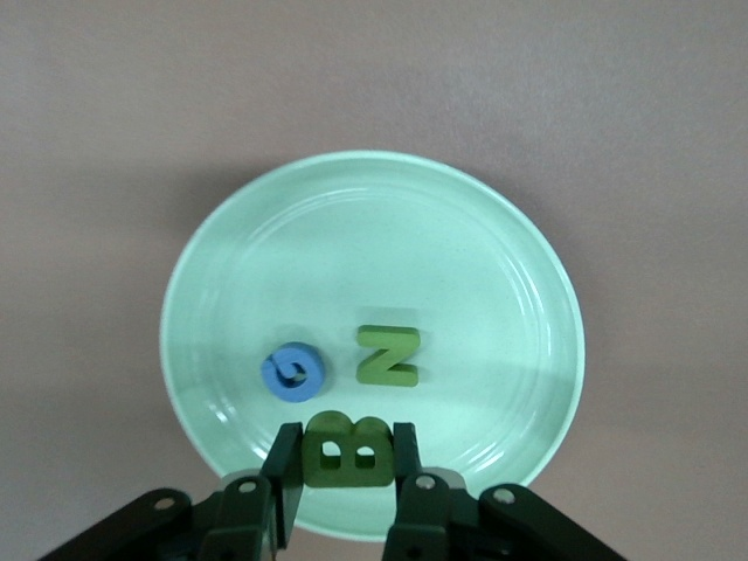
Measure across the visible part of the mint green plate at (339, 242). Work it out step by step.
True size: about 18.9 cm
Opposite edges: (165, 302), (582, 335)
Apparent size = sqrt((582 - 165)^2 + (335 - 302)^2) = 418 px
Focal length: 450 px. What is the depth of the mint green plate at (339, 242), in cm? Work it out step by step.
Distance from the camera = focal length * true size / apparent size = 450 * 18.9 / 418 = 20.3 cm
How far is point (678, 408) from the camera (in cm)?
23.1
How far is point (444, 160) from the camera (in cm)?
20.9
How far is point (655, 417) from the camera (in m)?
0.234
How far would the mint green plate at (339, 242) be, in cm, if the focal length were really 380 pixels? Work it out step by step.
Distance from the camera = focal length * true size / apparent size = 380 * 18.9 / 418 = 17.2 cm
